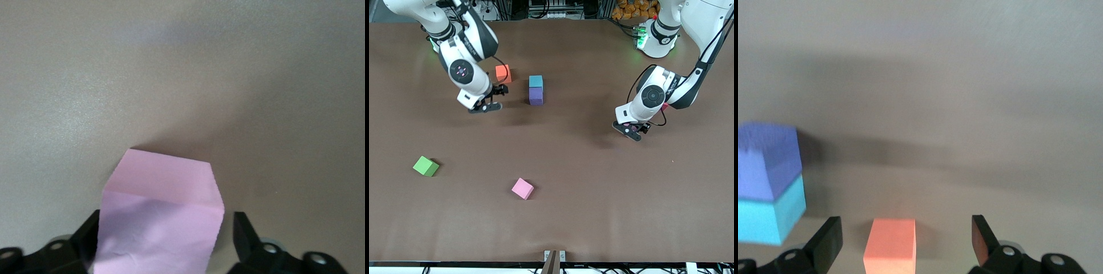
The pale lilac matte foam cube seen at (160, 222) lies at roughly 11.1 cm from the camera.
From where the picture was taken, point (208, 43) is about 14.2 cm away.
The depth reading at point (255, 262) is 9.2 cm.
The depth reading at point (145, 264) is 11.9 cm.
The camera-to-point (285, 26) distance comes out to 13.9 cm.
